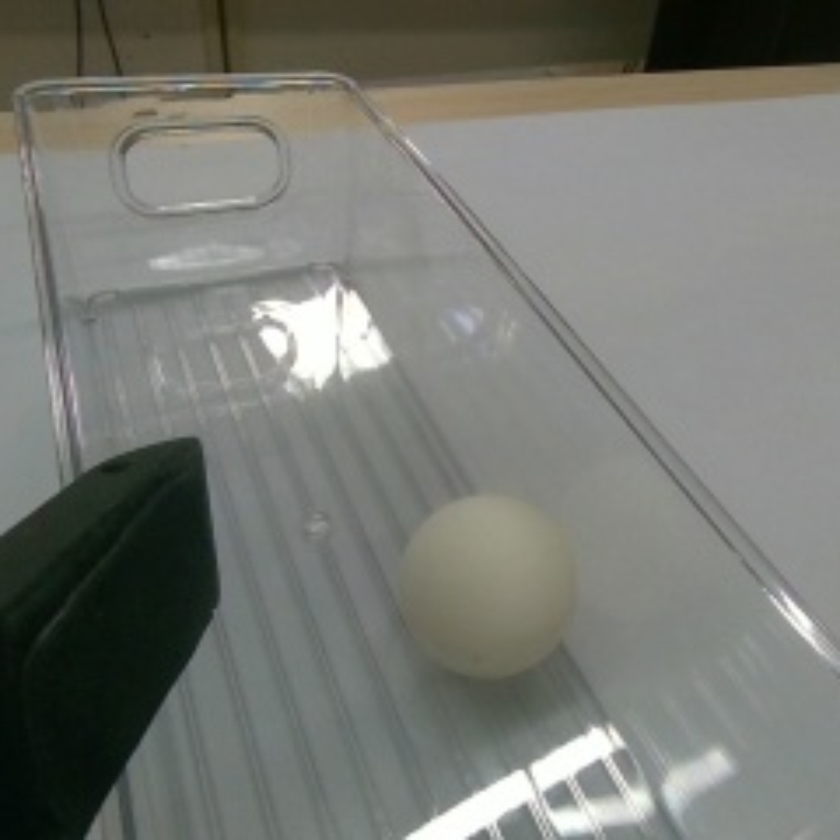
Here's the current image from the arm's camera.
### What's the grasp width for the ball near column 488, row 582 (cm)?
Roughly 4.0 centimeters

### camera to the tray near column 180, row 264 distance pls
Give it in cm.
Roughly 28.7 centimeters

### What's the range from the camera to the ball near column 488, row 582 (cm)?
Roughly 16.1 centimeters

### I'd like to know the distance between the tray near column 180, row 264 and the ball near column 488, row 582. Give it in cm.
Roughly 19.5 centimeters

